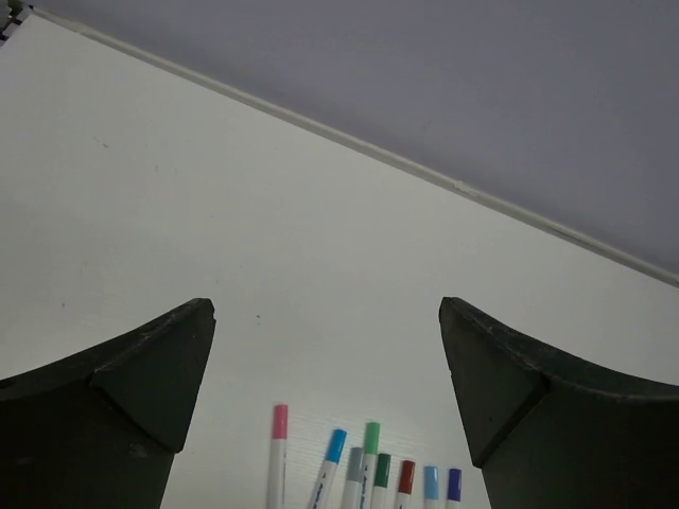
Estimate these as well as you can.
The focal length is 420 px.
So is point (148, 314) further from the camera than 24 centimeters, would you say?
yes
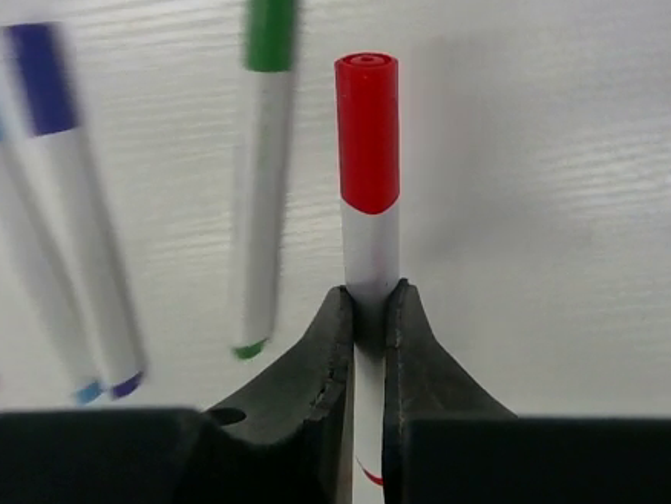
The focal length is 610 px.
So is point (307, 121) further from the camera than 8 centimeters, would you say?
yes
